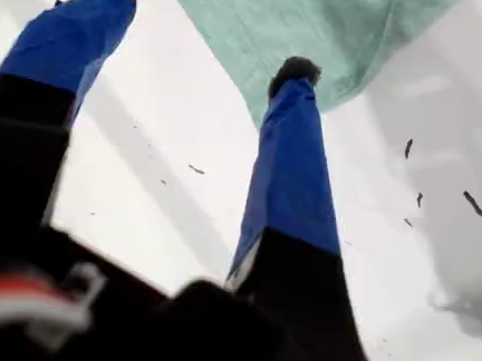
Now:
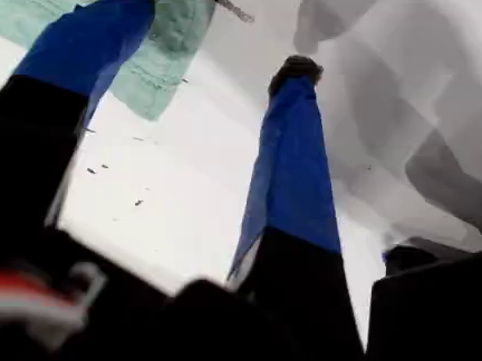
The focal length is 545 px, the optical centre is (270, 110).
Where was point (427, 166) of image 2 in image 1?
out of view
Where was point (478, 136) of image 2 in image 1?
out of view
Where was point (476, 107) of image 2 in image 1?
out of view
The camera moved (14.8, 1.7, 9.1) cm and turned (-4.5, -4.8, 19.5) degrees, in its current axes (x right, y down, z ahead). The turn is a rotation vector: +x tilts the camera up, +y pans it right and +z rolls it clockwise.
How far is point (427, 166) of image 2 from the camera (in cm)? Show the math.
Same point in image 1: out of view, so can't triangulate
Depth by eye: about 19.6 cm
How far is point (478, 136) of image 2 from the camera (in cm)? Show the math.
Same point in image 1: out of view, so can't triangulate
Depth by eye: about 18.1 cm
